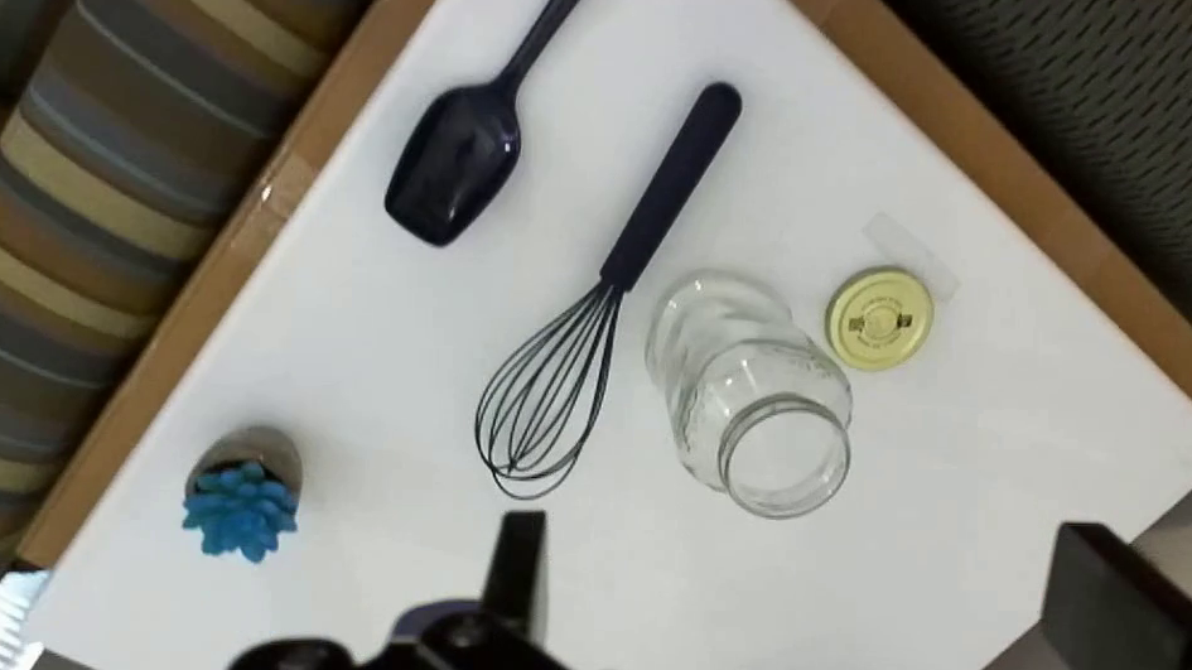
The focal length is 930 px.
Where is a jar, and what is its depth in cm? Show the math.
Location: (754, 386)
Opposite edges: (679, 455), (811, 342)
Apparent span = sqrt((811 - 679)**2 + (455 - 342)**2) = 174 px
Real span ~ 8.4 cm
Depth = focal length * real span / apparent span = 930 * 8.4 / 174 = 44.9 cm
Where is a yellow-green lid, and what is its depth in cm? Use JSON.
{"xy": [878, 317], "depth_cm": 57.1}
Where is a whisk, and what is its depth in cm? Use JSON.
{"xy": [530, 424], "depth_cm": 58.7}
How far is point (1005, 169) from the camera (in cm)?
58.3
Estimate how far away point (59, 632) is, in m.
0.62
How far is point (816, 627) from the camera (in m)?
0.69
